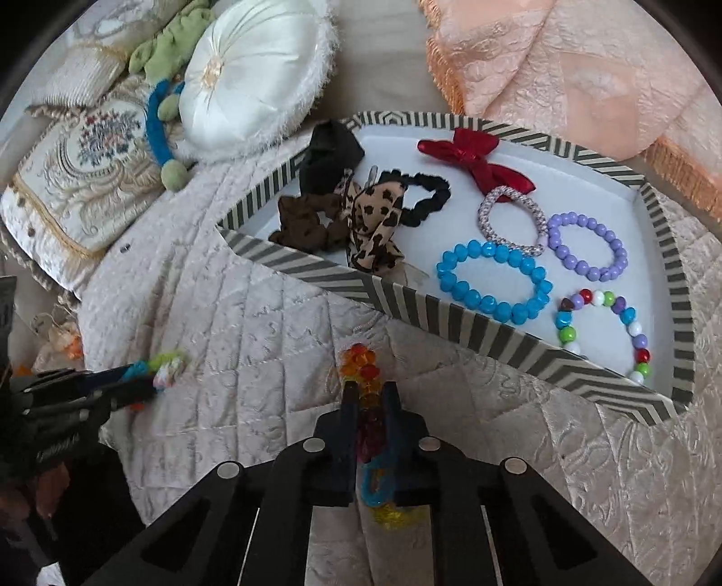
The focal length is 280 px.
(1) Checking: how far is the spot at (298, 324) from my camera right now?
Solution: 6.6 inches
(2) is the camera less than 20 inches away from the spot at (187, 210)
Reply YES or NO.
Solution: YES
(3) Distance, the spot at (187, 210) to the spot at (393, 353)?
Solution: 14.6 inches
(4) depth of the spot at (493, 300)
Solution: 5.3 inches
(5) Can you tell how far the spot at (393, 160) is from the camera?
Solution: 9.7 inches
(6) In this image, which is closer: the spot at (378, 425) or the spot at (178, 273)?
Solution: The spot at (378, 425)
